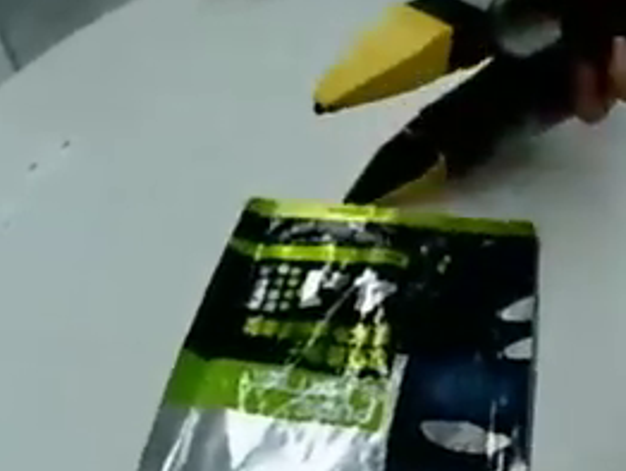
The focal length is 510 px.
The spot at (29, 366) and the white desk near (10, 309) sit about 5.4 cm from each other.
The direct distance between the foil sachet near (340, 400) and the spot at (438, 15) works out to 13.3 cm.
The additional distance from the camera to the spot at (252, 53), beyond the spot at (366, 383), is 28.4 cm.
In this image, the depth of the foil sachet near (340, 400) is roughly 15.1 cm.
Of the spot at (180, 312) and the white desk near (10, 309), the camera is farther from the white desk near (10, 309).
